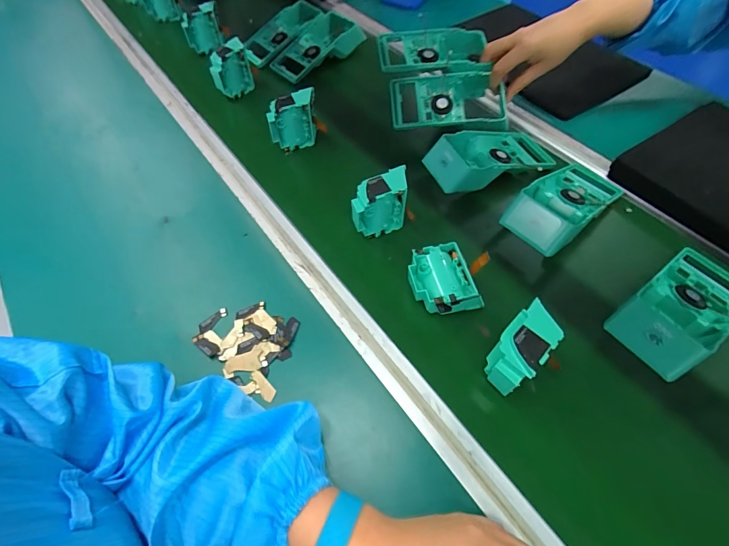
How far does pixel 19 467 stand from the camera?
8.51 inches

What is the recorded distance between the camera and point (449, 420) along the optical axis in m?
0.366

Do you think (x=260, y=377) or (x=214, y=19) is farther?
(x=214, y=19)

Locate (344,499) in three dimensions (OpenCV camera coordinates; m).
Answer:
(-0.015, 0.176, 0.290)

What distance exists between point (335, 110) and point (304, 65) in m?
0.110

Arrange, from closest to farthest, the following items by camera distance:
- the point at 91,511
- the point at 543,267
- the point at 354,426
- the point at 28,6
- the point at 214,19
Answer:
the point at 91,511 → the point at 354,426 → the point at 543,267 → the point at 214,19 → the point at 28,6

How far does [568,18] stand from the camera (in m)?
0.529

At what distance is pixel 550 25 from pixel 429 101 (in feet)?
0.627

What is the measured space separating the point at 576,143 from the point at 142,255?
0.670m

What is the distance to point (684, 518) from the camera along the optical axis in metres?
0.322

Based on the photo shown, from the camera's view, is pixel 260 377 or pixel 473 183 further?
pixel 473 183

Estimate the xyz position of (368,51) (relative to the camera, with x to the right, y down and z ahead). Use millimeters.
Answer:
(9, -441, 745)

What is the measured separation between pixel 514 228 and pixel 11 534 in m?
0.498

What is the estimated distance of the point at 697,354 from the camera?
35.4 centimetres

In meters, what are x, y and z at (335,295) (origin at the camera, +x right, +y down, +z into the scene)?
(-0.034, 0.027, 0.444)

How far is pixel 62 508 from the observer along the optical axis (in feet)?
0.738

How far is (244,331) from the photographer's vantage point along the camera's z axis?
0.419 meters

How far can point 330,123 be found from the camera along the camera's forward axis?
66.1cm

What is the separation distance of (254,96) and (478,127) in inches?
17.45

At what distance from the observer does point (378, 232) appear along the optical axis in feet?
1.611

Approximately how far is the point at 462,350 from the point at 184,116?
1.952 feet

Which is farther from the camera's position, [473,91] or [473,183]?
[473,91]

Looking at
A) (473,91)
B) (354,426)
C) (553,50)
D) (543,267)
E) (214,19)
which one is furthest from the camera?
(214,19)
